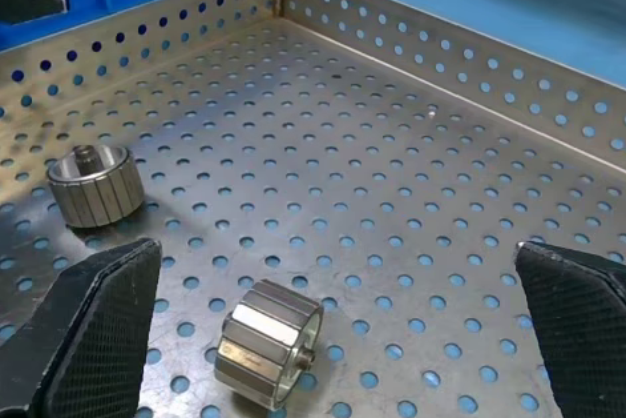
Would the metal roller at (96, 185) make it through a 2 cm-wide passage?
No

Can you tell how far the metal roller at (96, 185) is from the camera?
21 cm

